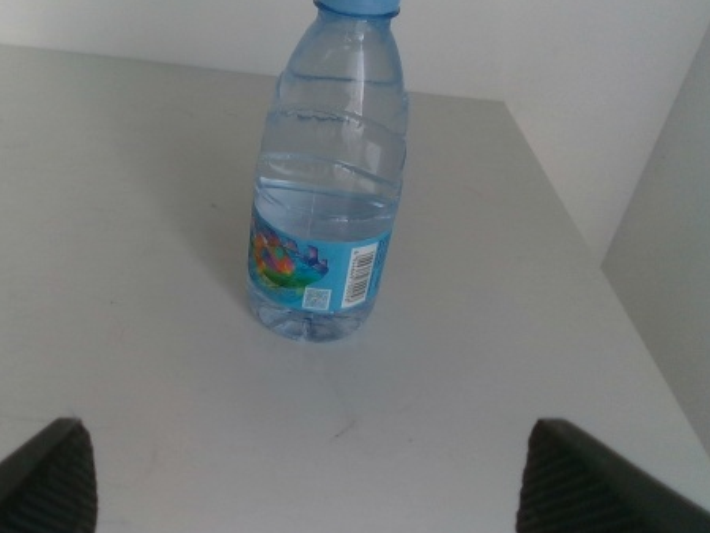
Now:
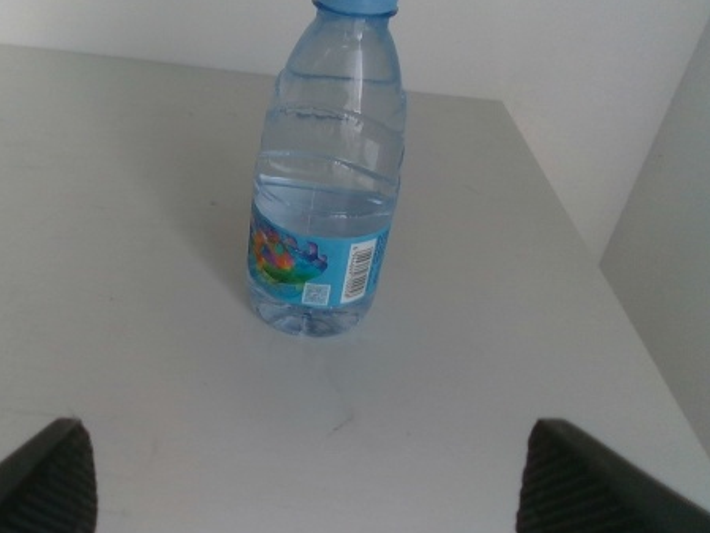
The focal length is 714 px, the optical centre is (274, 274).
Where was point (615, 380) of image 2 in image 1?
[619, 384]
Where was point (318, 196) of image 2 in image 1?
[319, 200]
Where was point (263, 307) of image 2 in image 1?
[263, 312]
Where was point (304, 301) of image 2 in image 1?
[304, 305]
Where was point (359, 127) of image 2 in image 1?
[361, 129]
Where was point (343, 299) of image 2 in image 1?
[344, 304]
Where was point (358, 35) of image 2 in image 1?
[359, 36]
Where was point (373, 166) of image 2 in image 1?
[375, 169]
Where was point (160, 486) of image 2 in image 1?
[159, 493]
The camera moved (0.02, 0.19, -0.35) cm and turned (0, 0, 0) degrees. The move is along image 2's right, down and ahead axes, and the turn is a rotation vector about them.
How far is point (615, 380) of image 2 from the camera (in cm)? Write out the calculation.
In image 1: (619, 384)
Lens distortion: small
Without the rotation = (619, 384) rotated by (0, 0, 0) degrees = (619, 384)
Parallax in x = 619 - 615 = 4 px, too small to triangulate
Depth by eye ≈ 34.2 cm
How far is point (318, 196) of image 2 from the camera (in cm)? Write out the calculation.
In image 1: (319, 200)
Lens distortion: small
Without the rotation = (319, 200) rotated by (0, 0, 0) degrees = (319, 200)
Parallax in y = 200 - 196 = 4 px, too small to triangulate
Depth by eye ≈ 29.9 cm
